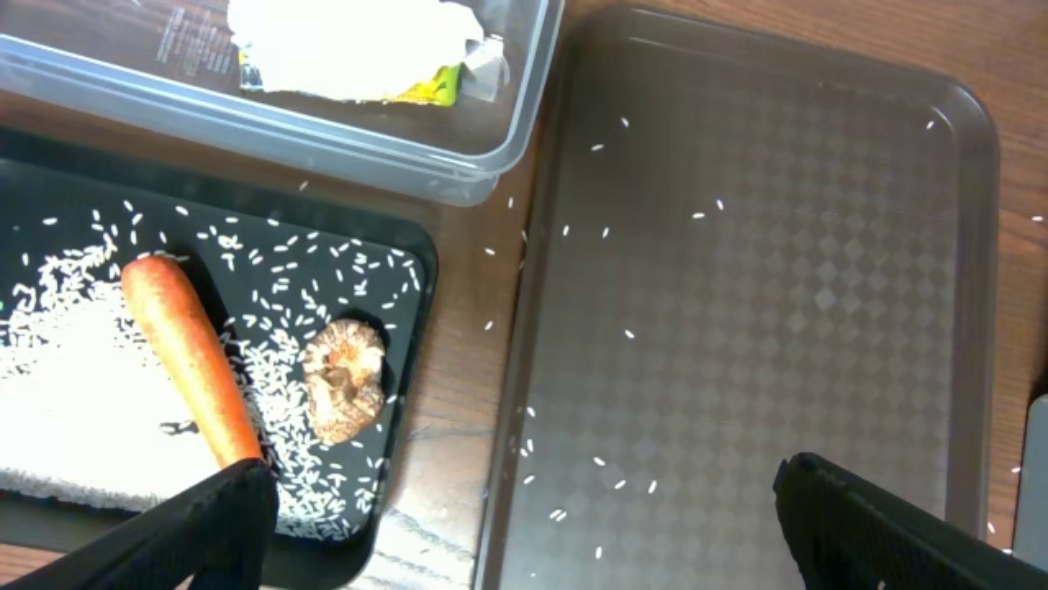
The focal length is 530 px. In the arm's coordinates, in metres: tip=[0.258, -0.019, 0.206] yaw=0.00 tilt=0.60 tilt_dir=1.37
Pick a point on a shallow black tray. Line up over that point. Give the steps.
Shallow black tray: pixel (798, 300)
Spot straight below the gripper: (475, 400)
Gap right in the image ≈ 0.199 m
Gap up in the image ≈ 0.062 m
Image right, in the arm's axes = (cos(yaw), sin(yaw)) = (cos(0.00), sin(0.00)) = (1.000, 0.000)
Image up, in the arm's axes = (-sin(yaw), cos(yaw)) = (0.000, 1.000)
Move = gap right × image right + gap up × image up = 0.199 × (1.000, 0.000) + 0.062 × (0.000, 1.000) = (0.199, 0.062) m
Target = tip + move = (0.258, -0.019) + (0.199, 0.062) = (0.457, 0.043) m
Distance to move = √(0.199² + 0.062²) = 0.208 m
Lined up to begin with (within 0.02 m)? 0.208 ≥ 0.02, so no
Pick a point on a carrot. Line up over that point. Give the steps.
Carrot: pixel (161, 297)
Spot straight below the gripper: (475, 400)
Gap right in the image ≈ -0.161 m
Gap up in the image ≈ 0.051 m
Image right, in the arm's axes = (cos(yaw), sin(yaw)) = (cos(0.00), sin(0.00)) = (1.000, 0.000)
Image up, in the arm's axes = (-sin(yaw), cos(yaw)) = (0.000, 1.000)
Move = gap right × image right + gap up × image up = -0.161 × (1.000, 0.000) + 0.051 × (0.000, 1.000) = (-0.161, 0.051) m
Target = tip + move = (0.258, -0.019) + (-0.161, 0.051) = (0.097, 0.032) m
Distance to move = √((-0.161)² + 0.051²) = 0.169 m
Lined up to begin with (within 0.02 m)? 0.169 ≥ 0.02, so no
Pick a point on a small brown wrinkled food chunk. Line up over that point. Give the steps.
Small brown wrinkled food chunk: pixel (344, 349)
Spot straight below the gripper: (475, 400)
Gap right in the image ≈ -0.071 m
Gap up in the image ≈ 0.027 m
Image right, in the arm's axes = (cos(yaw), sin(yaw)) = (cos(0.00), sin(0.00)) = (1.000, 0.000)
Image up, in the arm's axes = (-sin(yaw), cos(yaw)) = (0.000, 1.000)
Move = gap right × image right + gap up × image up = -0.071 × (1.000, 0.000) + 0.027 × (0.000, 1.000) = (-0.071, 0.027) m
Target = tip + move = (0.258, -0.019) + (-0.071, 0.027) = (0.187, 0.008) m
Distance to move = √((-0.071)² + 0.027²) = 0.076 m
Lined up to begin with (within 0.02 m)? 0.076 ≥ 0.02, so no
